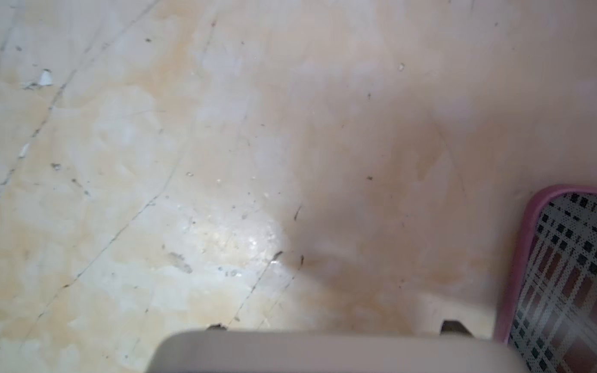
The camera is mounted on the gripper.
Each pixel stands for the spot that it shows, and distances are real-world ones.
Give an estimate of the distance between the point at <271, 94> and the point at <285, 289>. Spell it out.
three inches
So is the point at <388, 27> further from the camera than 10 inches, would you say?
no
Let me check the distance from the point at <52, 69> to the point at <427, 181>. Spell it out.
six inches
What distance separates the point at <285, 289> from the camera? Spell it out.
five inches
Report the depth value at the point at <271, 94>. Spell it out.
five inches
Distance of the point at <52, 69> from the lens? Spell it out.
five inches
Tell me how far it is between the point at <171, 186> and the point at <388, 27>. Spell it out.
four inches
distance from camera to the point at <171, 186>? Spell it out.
five inches
